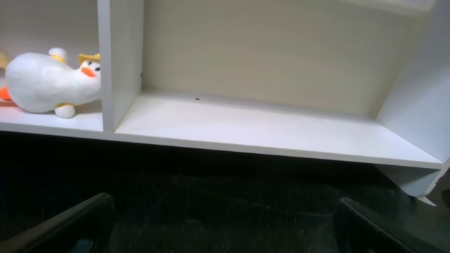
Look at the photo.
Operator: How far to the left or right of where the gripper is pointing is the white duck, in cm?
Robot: Left by 22.7 centimetres.
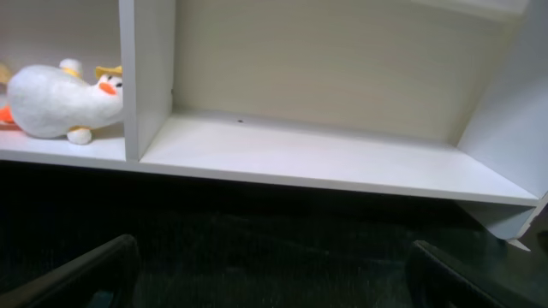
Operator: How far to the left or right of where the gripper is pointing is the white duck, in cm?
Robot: Left by 22.7 centimetres.
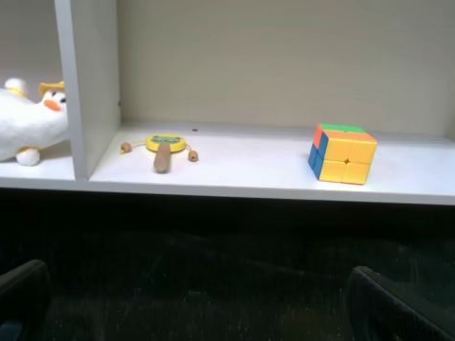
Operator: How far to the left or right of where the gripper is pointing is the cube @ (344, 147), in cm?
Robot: Right by 15.0 centimetres.
